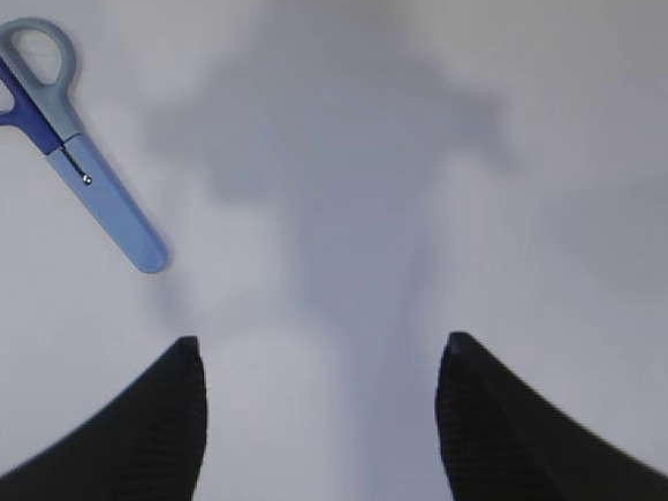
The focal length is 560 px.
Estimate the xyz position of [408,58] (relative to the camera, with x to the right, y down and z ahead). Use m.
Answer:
(0.034, -0.089, 0.261)

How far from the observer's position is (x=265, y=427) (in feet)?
0.909

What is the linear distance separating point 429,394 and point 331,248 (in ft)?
0.289

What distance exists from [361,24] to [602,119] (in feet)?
0.410

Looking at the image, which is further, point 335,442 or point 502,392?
point 335,442

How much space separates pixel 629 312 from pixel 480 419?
9.04 inches

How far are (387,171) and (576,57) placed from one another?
0.343ft

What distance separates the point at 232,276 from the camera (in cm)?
26.6

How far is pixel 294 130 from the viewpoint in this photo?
0.260 m

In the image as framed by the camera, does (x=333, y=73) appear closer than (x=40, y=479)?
No

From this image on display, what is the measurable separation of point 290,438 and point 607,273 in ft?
0.577

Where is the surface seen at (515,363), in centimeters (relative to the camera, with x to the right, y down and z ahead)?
(9.0, 5.6, 28.6)

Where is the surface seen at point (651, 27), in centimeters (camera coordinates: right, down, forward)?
(15.1, -10.7, 27.1)

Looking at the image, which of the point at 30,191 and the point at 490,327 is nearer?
the point at 30,191

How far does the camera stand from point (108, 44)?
247mm

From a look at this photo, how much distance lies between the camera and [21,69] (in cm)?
24.1

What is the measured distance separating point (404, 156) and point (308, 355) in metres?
0.106

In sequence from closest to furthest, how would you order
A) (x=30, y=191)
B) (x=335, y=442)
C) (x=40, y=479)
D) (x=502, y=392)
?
(x=40, y=479), (x=502, y=392), (x=30, y=191), (x=335, y=442)

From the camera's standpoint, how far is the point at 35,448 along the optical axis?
0.267 meters

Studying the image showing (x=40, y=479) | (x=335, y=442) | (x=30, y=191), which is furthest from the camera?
(x=335, y=442)

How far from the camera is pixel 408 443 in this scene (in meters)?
0.286

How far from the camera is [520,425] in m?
0.083

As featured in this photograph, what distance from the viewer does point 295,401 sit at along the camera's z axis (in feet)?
0.909
